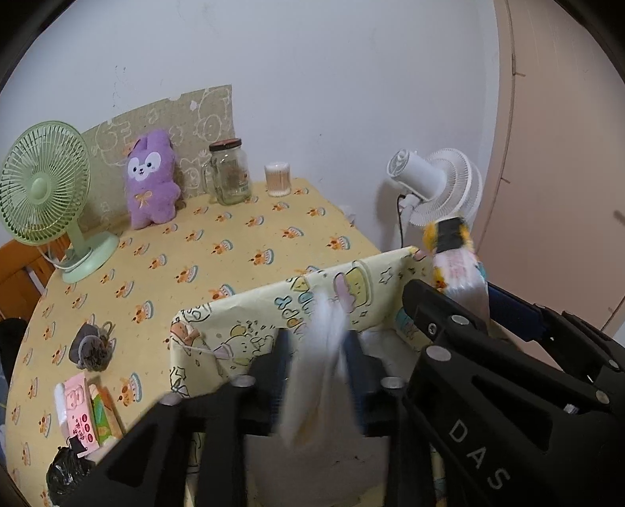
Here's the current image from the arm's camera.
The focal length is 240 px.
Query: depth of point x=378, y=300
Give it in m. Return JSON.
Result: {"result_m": 0.196}
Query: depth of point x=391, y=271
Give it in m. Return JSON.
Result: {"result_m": 0.188}
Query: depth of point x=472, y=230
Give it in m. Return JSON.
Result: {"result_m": 1.043}
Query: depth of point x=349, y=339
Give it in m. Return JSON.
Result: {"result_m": 0.098}
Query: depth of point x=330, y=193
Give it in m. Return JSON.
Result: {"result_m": 0.726}
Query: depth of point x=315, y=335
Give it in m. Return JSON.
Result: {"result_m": 0.099}
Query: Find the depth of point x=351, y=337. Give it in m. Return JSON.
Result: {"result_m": 0.099}
